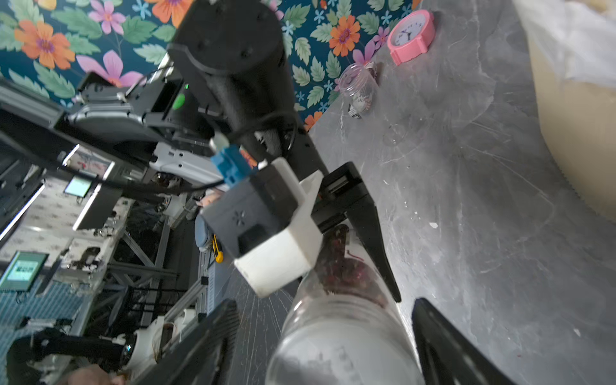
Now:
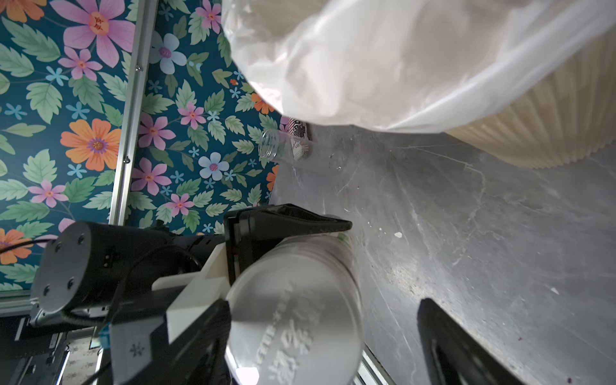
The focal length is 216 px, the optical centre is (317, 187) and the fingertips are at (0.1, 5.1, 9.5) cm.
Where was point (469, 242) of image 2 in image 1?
[508, 260]
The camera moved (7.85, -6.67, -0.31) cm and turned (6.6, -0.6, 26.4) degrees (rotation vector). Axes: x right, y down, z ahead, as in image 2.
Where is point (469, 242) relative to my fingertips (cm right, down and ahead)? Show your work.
In image 1: (508, 260)
Lens distortion: small
With the camera's turn undone = (508, 260) rotated by (-6.6, 0.6, -26.4) degrees = (535, 191)
Parallax in x = 535 - 469 = 66 px
Pixels from centre = 535 - 317 = 218 px
Depth = (focal length * move right - pixels from centre * move ahead) / parallax = (216 * 7.85 - 218 * (-0.31)) / 66 = (1695.6 - (-67.58)) / 66 = 1763.18 / 66 = 26.7 cm
Right of the camera ≈ 18.8 cm
Down from the camera ≈ 6.4 cm
From the fingertips = (right, down, depth) - fingertips = (18.8, 6.4, 26.7) - (0.1, 5.1, 9.5) = (18.7, 1.3, 17.2) cm
Is that point where the fingertips would close? no
